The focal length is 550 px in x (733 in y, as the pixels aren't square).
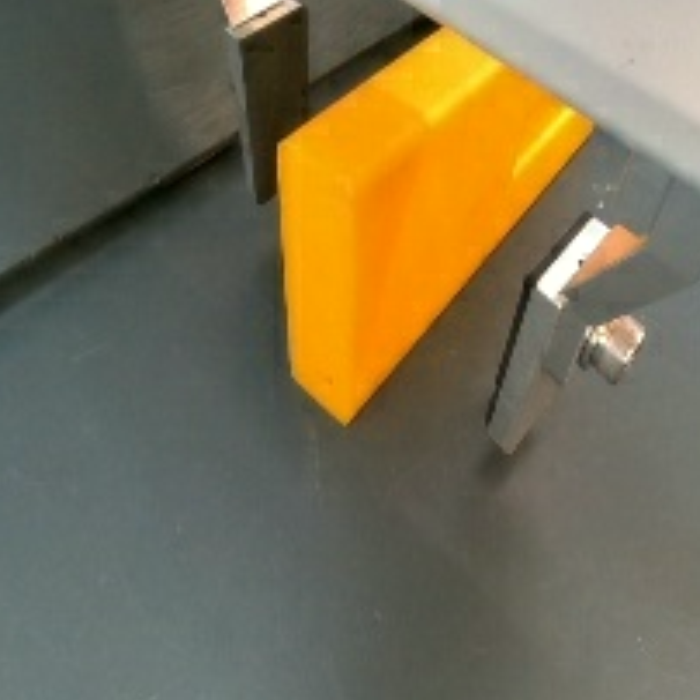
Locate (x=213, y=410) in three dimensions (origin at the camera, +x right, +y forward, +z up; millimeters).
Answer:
(-35, 140, -12)

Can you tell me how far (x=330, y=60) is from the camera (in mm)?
223

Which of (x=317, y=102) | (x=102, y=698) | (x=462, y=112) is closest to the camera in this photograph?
(x=102, y=698)

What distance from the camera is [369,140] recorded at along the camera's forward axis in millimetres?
110

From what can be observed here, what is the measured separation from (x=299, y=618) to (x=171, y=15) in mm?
155

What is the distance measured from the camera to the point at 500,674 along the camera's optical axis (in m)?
0.106

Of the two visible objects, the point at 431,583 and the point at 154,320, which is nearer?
the point at 431,583

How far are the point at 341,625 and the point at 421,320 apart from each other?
0.066 m

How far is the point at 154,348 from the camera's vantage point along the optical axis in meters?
0.151

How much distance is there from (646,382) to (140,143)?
0.162 m

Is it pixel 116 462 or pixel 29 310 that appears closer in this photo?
pixel 116 462

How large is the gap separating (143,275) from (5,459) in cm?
5.7

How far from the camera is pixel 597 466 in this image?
13.3cm

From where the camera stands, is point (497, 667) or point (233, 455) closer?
point (497, 667)

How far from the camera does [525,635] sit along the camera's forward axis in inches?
4.34

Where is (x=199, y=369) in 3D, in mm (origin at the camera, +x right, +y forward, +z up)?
(-41, 148, -4)

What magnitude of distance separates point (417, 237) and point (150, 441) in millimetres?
75

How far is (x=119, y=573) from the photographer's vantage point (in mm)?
115

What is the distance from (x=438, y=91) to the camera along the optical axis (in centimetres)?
12.1

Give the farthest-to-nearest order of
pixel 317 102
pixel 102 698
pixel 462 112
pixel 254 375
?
pixel 317 102 → pixel 254 375 → pixel 462 112 → pixel 102 698

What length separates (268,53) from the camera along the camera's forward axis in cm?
15.6

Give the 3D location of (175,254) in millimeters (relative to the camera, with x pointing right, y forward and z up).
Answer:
(-56, 174, 23)

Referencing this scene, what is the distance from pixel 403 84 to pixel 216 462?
0.079m
